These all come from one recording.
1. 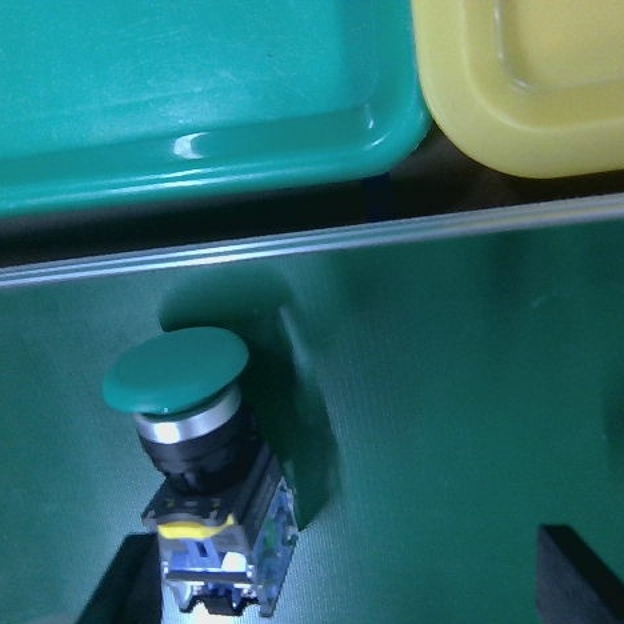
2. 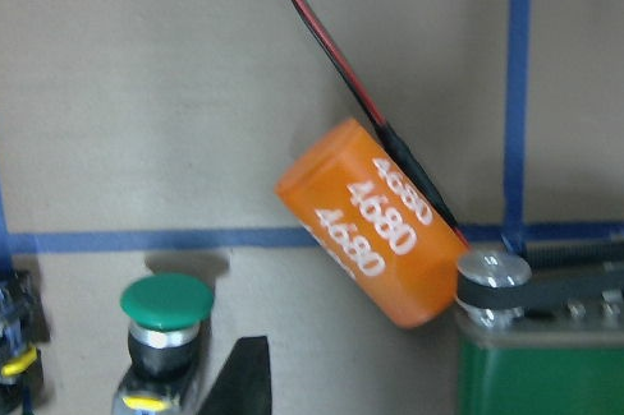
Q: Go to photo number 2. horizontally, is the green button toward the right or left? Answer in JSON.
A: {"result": "left"}
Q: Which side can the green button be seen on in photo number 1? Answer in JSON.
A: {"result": "left"}
